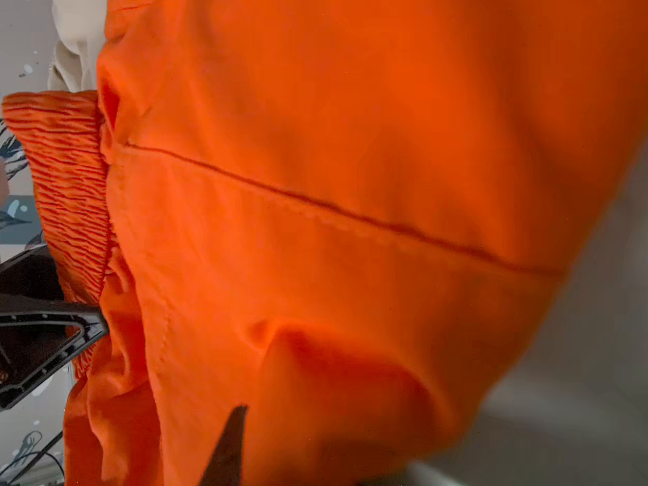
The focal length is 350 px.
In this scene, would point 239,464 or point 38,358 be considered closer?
point 239,464

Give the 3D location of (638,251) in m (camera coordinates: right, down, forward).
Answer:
(0.038, 0.001, 0.048)

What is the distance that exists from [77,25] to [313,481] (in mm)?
431

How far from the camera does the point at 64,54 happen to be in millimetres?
388

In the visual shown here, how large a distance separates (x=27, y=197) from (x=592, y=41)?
736mm

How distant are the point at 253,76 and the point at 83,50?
0.390m

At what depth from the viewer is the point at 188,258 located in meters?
0.106

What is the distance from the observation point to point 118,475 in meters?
0.165

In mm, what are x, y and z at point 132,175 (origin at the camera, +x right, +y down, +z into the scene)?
(-73, -24, 123)

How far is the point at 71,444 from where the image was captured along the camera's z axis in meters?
0.187

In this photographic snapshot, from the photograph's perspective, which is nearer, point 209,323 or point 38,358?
point 209,323

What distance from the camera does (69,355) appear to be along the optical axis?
19.2 centimetres

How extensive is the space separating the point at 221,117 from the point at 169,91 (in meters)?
0.038

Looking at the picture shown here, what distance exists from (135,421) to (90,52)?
323mm

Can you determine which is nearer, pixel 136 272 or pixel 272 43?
pixel 272 43

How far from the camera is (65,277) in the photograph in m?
0.211

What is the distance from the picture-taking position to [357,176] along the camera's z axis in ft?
0.201

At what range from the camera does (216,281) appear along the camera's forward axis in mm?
93

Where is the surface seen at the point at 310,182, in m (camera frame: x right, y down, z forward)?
(-0.003, -0.011, 0.066)

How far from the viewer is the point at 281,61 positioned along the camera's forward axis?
0.235 feet

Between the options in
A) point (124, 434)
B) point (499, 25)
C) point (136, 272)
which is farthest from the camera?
point (124, 434)

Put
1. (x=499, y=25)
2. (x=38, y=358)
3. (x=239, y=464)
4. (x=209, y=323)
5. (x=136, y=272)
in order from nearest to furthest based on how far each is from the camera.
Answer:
(x=499, y=25)
(x=239, y=464)
(x=209, y=323)
(x=136, y=272)
(x=38, y=358)

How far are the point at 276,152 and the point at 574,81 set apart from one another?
0.154ft
